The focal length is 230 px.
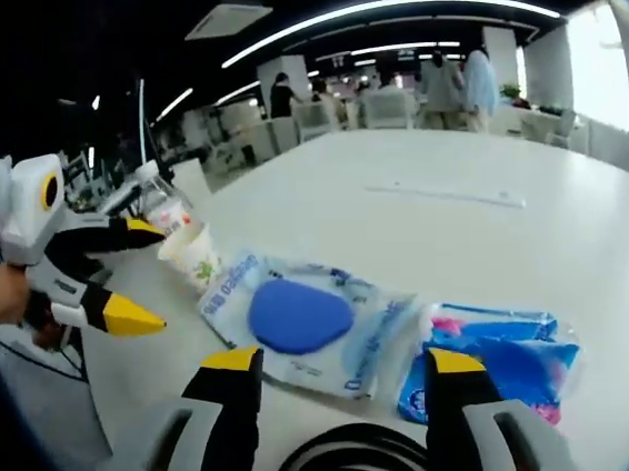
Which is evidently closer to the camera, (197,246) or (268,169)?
(197,246)

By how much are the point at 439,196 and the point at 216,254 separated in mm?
345

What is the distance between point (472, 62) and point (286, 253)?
2.321 m

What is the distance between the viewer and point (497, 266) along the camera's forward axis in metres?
0.197

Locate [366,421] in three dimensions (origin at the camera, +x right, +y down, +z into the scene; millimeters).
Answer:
(32, 128, 121)

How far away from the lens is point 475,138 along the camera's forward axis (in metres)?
0.615

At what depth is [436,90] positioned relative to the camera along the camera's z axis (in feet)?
6.397

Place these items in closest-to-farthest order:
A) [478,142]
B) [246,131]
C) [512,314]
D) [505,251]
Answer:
[512,314]
[505,251]
[478,142]
[246,131]

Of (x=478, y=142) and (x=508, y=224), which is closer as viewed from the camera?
(x=508, y=224)

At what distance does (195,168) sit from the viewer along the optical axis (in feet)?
5.765

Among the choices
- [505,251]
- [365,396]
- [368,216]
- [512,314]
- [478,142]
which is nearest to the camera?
[365,396]

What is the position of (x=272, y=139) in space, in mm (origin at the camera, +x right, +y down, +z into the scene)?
(-719, -1595, 3650)

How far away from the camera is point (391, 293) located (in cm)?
20.3

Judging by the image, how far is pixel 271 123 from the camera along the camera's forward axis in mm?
3395

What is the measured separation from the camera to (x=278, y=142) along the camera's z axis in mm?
3409

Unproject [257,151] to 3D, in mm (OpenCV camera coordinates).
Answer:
(-1062, -1518, 4002)

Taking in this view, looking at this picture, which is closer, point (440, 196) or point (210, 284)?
point (210, 284)

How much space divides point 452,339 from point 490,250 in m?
0.151

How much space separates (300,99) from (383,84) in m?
1.052

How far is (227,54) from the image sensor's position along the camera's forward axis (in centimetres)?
364.3

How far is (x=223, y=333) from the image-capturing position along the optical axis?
205 millimetres

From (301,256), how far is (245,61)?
5.733m

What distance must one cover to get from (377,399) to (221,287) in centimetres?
20.4
